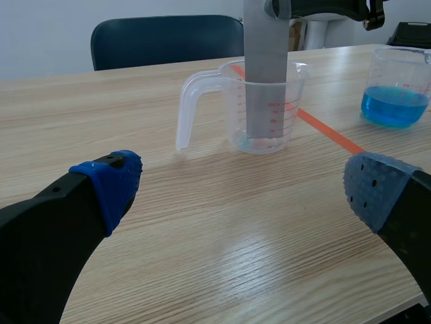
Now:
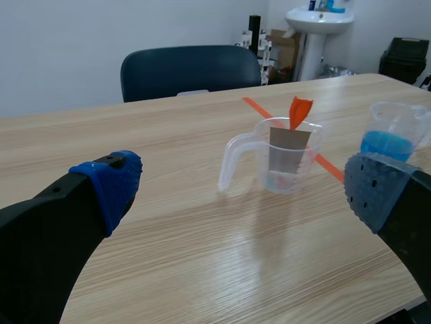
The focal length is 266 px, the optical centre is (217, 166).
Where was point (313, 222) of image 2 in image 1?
[296, 186]
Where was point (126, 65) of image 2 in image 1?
[96, 35]
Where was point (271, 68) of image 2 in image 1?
hidden
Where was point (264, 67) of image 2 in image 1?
hidden
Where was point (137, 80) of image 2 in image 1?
[110, 51]
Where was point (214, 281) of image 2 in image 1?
[144, 259]
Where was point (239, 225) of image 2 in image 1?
[195, 190]
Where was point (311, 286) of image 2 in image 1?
[286, 267]
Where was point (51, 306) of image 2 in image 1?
on the gripper
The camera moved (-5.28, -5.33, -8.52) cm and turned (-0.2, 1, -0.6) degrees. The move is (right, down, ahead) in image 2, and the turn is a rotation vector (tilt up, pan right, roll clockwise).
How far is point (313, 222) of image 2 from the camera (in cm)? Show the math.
Same point in image 1: (296, 186)
Lens distortion: small
Without the rotation = (296, 186) rotated by (0.2, -1, 0.6) degrees = (291, 186)
Shift in y = 186 - 222 = -36 px
Pixels from centre = 186 - 166 = 20 px
Depth = (focal length * move down - pixels from centre * move ahead) / shift = (266 * (-5.33) - 20 * (-8.52)) / (-36) = (-1417.78 - (-170.4)) / (-36) = -1247.38 / (-36) = 34.6 cm
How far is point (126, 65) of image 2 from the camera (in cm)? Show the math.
Same point in image 1: (96, 35)
Lens distortion: small
Without the rotation = (96, 35) rotated by (0.2, -1, 0.6) degrees = (92, 31)
Shift in x = 92 - 126 = -34 px
Pixels from centre = 92 - 217 = -125 px
Depth = (focal length * move right - pixels from centre * move ahead) / shift = (266 * (-5.28) - (-125) * (-8.52)) / (-34) = (-1404.48 - 1065) / (-34) = -2469.48 / (-34) = 72.6 cm
